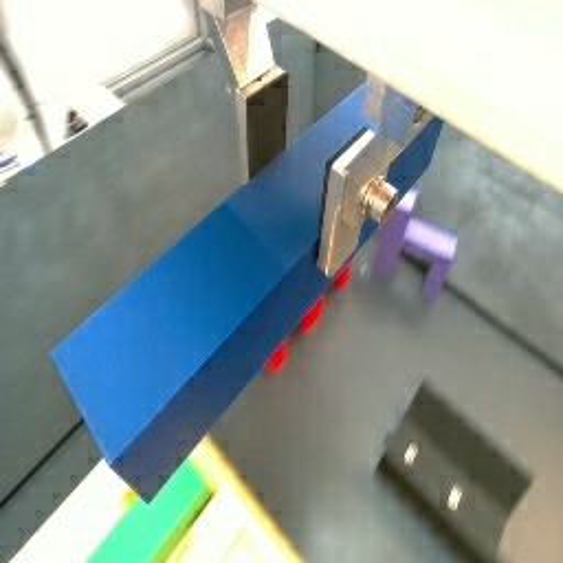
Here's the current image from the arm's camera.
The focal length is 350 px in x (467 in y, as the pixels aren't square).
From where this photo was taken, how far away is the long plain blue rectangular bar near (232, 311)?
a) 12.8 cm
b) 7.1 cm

a

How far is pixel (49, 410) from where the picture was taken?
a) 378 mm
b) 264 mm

a

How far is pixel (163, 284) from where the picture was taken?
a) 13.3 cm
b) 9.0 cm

a

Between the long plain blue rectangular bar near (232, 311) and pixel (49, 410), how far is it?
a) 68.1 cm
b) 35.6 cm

b

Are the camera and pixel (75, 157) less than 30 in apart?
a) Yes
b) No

a

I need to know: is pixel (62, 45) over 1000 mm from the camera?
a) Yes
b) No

b

